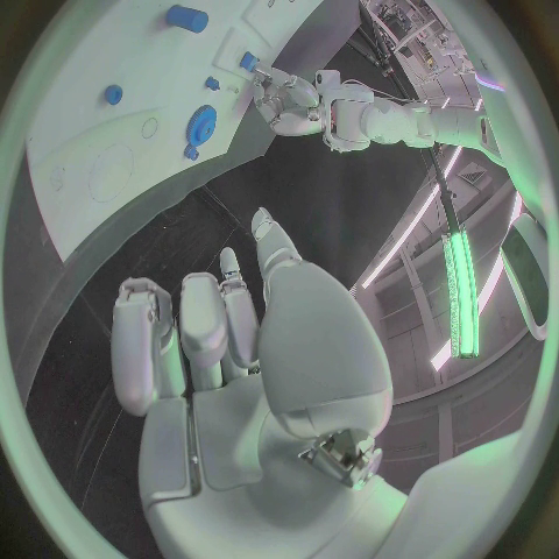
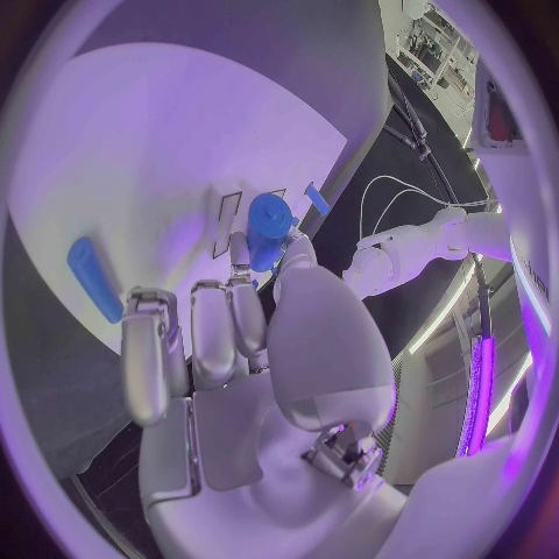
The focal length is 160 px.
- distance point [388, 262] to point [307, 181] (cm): 22.2
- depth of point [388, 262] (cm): 28.2
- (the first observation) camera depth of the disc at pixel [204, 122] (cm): 18.6
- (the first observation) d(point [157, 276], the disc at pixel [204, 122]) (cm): 66.0
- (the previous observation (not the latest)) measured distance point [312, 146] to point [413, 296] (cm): 264.6
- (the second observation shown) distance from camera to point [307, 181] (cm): 21.7
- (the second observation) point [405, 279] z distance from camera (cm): 28.5
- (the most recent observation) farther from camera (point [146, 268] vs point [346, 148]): point [346, 148]
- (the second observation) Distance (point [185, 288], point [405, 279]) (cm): 41.6
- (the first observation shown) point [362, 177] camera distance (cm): 76.9
